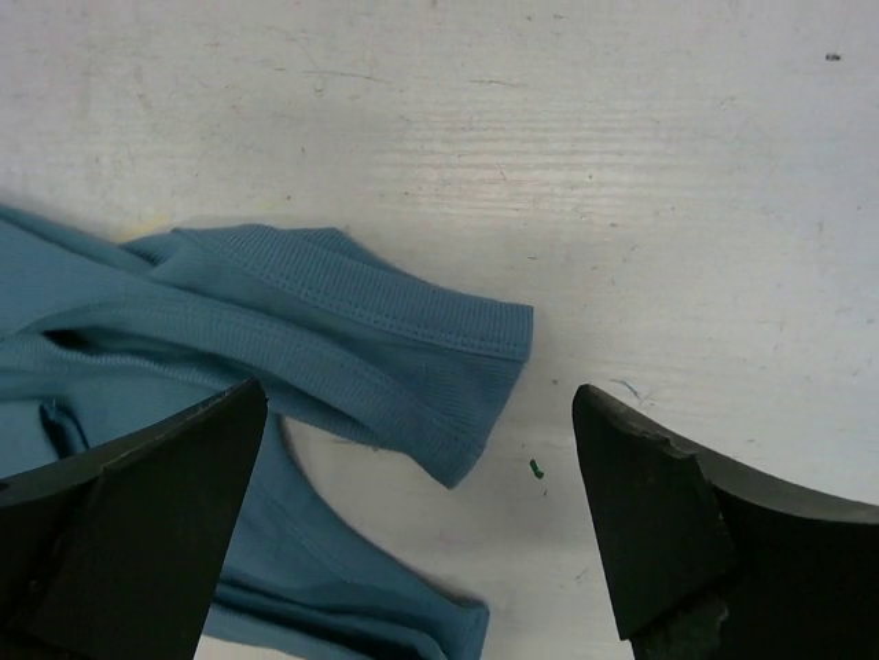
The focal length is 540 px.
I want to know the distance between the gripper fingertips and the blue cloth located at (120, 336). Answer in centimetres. 11.9 cm
